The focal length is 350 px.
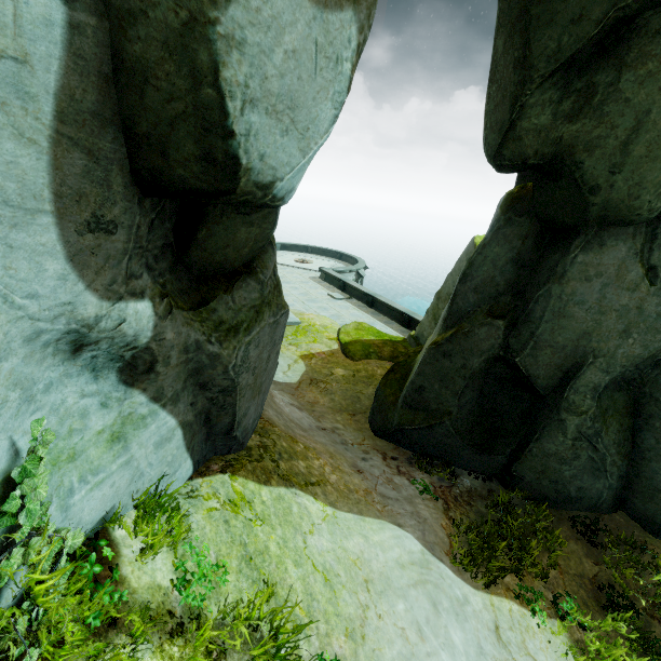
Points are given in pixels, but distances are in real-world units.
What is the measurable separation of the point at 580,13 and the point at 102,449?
25.8 feet

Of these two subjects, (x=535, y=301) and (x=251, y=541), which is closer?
(x=251, y=541)

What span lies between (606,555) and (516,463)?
7.25 ft

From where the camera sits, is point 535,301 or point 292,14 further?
point 535,301

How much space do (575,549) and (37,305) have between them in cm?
966

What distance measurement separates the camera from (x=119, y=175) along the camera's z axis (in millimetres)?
2213

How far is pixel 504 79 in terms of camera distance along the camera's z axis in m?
5.77

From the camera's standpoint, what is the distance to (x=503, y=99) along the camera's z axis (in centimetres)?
584

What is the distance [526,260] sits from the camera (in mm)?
7097

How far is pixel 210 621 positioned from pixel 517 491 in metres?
7.21

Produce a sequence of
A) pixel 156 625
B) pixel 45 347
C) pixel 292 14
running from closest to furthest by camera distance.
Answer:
pixel 292 14, pixel 45 347, pixel 156 625

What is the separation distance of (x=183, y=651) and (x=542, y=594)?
6331 mm

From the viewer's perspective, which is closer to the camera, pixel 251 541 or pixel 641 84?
pixel 251 541

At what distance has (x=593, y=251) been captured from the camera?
20.1 ft

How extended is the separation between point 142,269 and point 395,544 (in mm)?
5558

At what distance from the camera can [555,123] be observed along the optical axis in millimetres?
5603

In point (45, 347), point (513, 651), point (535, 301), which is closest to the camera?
point (45, 347)

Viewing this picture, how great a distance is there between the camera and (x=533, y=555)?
6.78m

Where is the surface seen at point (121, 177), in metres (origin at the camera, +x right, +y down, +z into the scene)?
(-1.35, -0.98, 2.23)

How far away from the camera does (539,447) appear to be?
7394 millimetres

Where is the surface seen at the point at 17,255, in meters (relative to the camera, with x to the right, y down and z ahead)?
(-1.78, -0.42, 1.96)

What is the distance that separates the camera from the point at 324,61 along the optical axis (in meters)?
2.29

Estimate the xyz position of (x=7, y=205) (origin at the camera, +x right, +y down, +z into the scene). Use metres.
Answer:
(-1.71, -0.66, 1.82)
